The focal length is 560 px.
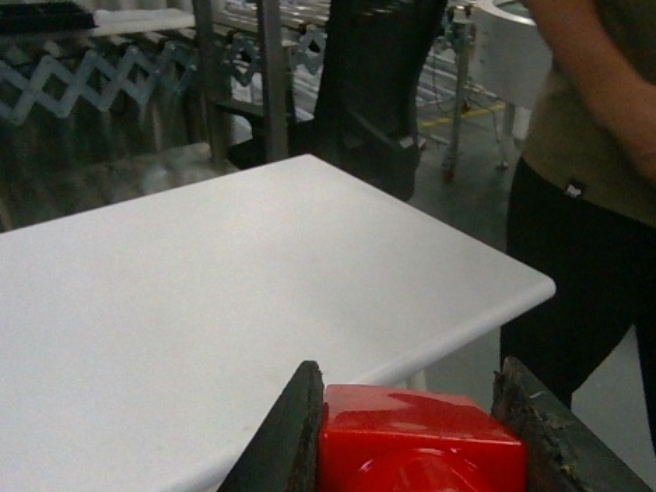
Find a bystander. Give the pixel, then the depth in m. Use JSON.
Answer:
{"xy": [627, 98], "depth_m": 0.516}

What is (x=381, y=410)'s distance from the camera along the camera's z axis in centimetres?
9.1

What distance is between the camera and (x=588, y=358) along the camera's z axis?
80.3cm

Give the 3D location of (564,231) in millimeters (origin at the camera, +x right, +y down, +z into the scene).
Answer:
(295, -18, 691)

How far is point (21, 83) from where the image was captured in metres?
1.518

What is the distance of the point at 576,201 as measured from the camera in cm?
66.2

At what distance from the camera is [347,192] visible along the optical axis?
2.715ft

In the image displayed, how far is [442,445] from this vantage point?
0.082 m

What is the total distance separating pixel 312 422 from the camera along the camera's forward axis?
81mm

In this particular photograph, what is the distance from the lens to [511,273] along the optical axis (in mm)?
612

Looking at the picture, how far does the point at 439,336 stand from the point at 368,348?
0.236 ft

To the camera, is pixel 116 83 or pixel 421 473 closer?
pixel 421 473

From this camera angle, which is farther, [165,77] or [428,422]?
[165,77]

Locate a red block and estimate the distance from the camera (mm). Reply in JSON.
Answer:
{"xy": [420, 475], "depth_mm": 73}

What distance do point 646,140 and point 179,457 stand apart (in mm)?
487

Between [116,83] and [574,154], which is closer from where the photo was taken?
[574,154]

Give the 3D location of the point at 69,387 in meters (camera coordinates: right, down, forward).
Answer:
(-0.226, 0.125, 0.498)

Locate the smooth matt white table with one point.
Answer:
[111,320]

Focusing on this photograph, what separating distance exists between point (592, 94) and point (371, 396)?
54.6 centimetres
